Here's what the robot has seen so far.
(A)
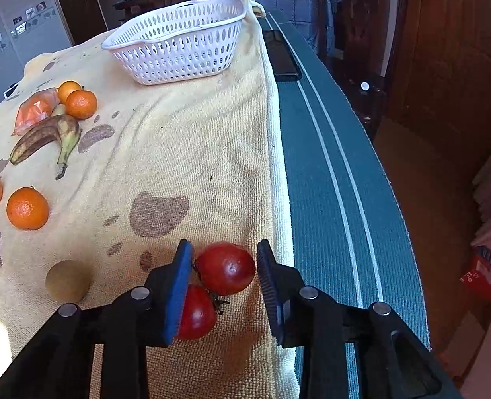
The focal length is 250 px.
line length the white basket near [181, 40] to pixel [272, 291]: 0.22 meters
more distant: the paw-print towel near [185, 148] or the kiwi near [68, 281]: The paw-print towel
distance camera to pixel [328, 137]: 0.19 meters
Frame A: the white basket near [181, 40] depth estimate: 0.19 meters
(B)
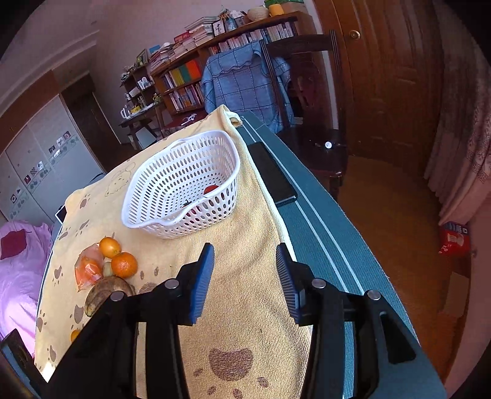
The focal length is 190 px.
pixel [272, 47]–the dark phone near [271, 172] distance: 0.88 meters
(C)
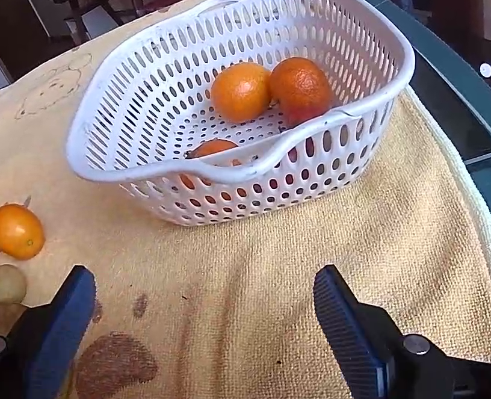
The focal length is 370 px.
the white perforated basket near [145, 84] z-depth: 0.25 meters
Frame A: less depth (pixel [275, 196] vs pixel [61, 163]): Pixel [275, 196]
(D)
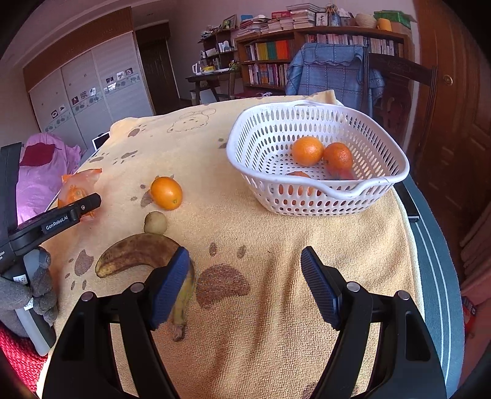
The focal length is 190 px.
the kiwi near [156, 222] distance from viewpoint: 0.18 meters
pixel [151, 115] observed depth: 3.06 meters
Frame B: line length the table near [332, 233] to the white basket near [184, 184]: 0.25 meters
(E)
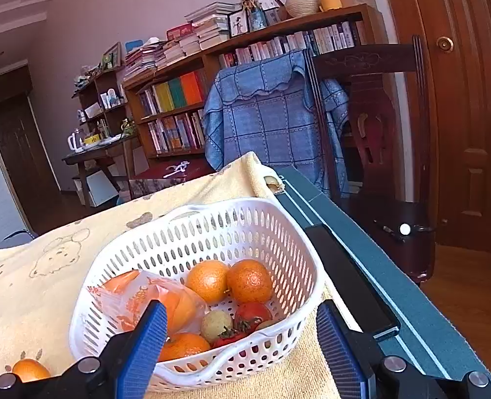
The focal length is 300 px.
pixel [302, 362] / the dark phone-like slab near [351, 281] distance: 0.09 meters
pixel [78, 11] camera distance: 2.30 meters
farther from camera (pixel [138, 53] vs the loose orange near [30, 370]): Pixel [138, 53]
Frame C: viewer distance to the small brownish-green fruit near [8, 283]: 0.19 meters
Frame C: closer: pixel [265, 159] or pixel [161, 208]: Pixel [265, 159]
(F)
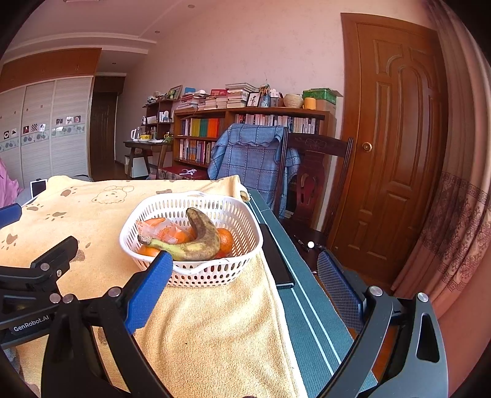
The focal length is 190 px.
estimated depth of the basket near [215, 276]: 0.19 meters
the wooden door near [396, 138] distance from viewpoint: 0.90 meters
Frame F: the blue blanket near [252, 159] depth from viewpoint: 1.20 meters
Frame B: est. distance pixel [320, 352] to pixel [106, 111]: 5.54 meters
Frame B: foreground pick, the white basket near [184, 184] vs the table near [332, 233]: The table
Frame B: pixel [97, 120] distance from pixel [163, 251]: 5.60 meters
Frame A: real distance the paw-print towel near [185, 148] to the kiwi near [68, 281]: 0.13 meters
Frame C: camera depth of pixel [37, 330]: 0.08 meters
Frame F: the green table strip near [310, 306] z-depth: 0.20 meters
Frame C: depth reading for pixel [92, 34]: 2.71 meters
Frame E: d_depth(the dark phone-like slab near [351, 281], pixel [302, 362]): 0.06 meters
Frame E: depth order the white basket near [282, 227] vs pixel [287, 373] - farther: The white basket near [282, 227]
